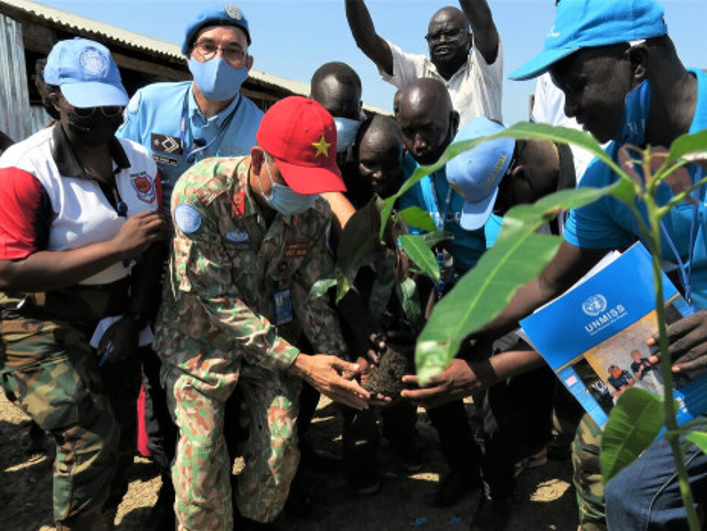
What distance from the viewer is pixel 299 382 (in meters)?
3.07

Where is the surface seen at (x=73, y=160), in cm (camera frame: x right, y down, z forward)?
(-106, -40, 271)

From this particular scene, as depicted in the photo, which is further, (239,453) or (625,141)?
(239,453)

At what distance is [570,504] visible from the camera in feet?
11.8

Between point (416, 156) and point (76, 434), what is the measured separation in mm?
1865

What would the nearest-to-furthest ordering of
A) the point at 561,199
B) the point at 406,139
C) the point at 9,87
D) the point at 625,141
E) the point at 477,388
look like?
the point at 561,199 < the point at 625,141 < the point at 477,388 < the point at 406,139 < the point at 9,87

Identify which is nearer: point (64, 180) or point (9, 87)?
point (64, 180)

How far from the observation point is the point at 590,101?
1965mm

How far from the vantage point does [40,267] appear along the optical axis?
2.58 m

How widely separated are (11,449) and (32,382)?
6.87 ft

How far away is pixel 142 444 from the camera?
3.84 m

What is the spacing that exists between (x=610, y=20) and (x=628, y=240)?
0.78 m

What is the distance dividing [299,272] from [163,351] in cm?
65

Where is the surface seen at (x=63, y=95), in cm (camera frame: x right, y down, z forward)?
(-111, -65, 272)

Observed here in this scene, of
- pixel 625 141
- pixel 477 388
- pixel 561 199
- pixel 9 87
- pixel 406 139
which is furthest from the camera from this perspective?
pixel 9 87

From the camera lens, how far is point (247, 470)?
9.64 ft

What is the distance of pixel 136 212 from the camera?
289 cm

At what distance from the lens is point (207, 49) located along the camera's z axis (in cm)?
335

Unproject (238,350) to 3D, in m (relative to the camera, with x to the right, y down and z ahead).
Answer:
(-0.47, 0.35, 2.92)

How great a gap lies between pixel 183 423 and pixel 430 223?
4.05ft

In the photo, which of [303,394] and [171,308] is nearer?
[171,308]

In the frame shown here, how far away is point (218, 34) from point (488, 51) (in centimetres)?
160

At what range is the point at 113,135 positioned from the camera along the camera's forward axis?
113 inches
